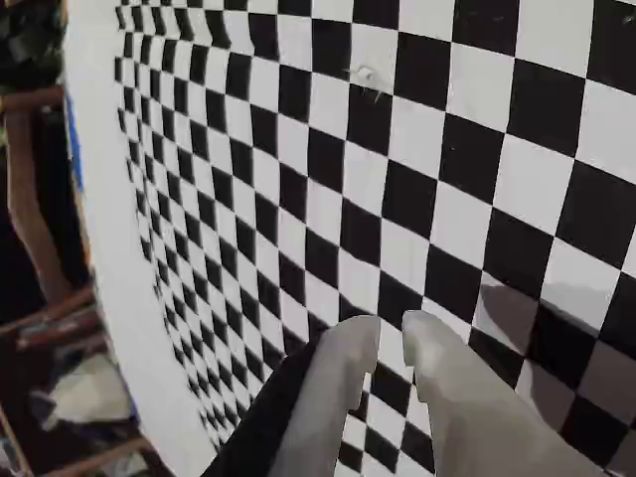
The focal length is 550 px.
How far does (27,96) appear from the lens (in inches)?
27.24

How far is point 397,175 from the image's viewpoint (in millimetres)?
167

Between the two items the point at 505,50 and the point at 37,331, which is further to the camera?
the point at 37,331

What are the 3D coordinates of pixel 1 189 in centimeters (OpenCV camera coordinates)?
(-70.2, -8.9, 84.8)

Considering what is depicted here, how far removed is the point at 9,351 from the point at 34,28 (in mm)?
994

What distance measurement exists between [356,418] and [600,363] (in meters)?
0.136

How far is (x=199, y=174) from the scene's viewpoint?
0.280m

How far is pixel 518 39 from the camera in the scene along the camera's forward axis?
0.120 meters

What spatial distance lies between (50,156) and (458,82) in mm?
899

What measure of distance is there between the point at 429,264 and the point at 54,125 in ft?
3.152

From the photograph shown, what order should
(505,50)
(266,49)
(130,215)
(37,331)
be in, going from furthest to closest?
(37,331)
(130,215)
(266,49)
(505,50)

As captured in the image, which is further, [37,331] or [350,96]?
[37,331]

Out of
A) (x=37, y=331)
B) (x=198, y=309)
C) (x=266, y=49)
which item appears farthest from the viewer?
(x=37, y=331)

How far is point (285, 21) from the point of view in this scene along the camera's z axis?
185 mm

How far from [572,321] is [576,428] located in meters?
0.036

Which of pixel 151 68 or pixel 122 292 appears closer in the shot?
pixel 151 68

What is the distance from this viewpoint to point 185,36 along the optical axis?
25.4 cm

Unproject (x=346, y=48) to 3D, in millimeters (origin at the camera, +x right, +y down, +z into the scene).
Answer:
(-4, -60, 167)

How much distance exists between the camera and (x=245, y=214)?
0.252m

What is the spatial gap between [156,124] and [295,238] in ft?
0.489

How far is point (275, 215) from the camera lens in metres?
0.230

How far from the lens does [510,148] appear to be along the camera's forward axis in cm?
13.3

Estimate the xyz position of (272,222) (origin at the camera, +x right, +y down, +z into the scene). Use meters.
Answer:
(-0.036, -0.005, 0.234)
